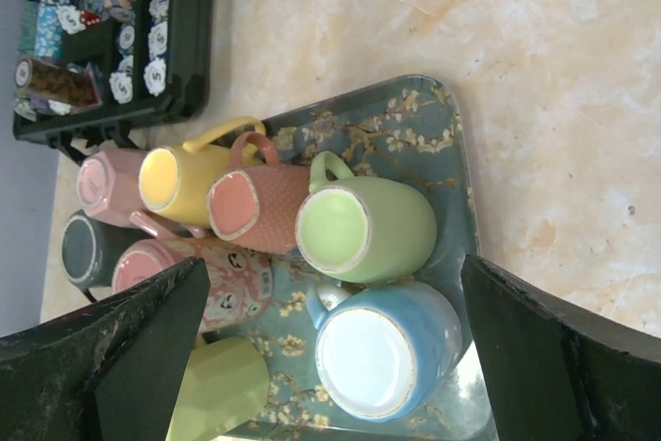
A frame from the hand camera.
In this wrist-cam shot, is the blue mug at pixel x=390, y=329 on the left or the right side of the fingers? It's right for the blue mug at pixel x=390, y=329.
Find: distance between gripper tips and the tray at pixel x=390, y=126. My estimate: 24.8 centimeters.
How far does the camera sit from the blue mug at pixel x=390, y=329? The camera is 27.0 centimeters from the blue mug at pixel x=390, y=329.
Current distance from fingertips to the handle at pixel x=334, y=162? My estimate: 22.1 centimeters.
